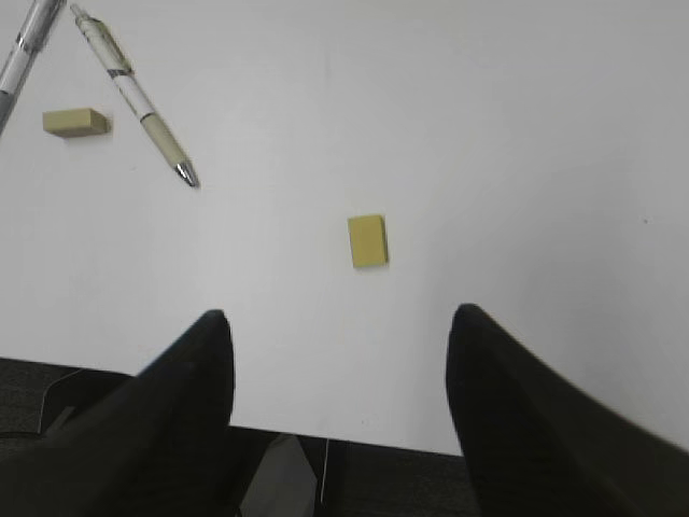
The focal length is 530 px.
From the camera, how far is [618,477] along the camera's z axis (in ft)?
0.201

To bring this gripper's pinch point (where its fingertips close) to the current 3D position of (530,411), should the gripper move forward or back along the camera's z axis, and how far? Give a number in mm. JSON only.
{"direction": "back", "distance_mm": 43}

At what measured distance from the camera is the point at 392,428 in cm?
33.9

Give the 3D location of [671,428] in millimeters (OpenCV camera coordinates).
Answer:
(202, 118, 331)

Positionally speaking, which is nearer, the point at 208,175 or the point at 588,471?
the point at 588,471

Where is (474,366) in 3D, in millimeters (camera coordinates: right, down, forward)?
(24, 24, 101)

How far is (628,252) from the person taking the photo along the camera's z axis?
33.5 centimetres

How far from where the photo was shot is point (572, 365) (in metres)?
0.335

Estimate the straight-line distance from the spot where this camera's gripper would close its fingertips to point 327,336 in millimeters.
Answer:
226

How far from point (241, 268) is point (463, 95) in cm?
18.4

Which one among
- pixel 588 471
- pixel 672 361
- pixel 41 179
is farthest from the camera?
pixel 41 179

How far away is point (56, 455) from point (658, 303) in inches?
13.89

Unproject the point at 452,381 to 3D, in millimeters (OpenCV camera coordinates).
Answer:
(23, 31, 116)

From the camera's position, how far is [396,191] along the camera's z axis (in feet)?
1.129

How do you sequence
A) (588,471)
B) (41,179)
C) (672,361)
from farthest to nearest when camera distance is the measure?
(41,179) → (672,361) → (588,471)

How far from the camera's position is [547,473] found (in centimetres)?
7.0

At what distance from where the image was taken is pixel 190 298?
0.349 meters

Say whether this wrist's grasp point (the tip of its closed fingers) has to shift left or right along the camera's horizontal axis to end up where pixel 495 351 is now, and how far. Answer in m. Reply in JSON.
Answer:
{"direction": "right", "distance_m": 0.028}

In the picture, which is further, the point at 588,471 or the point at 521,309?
the point at 521,309

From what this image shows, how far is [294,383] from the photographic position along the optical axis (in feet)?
1.127

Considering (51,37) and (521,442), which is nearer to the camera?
(521,442)

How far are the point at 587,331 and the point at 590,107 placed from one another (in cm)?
14.2

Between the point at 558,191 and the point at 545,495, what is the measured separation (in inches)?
11.64

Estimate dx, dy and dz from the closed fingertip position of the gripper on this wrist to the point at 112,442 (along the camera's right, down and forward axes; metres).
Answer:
(-0.030, 0.002, -0.051)

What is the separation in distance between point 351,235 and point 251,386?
11.8 cm

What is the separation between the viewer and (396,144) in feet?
1.133

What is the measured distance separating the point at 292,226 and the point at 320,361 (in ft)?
0.293
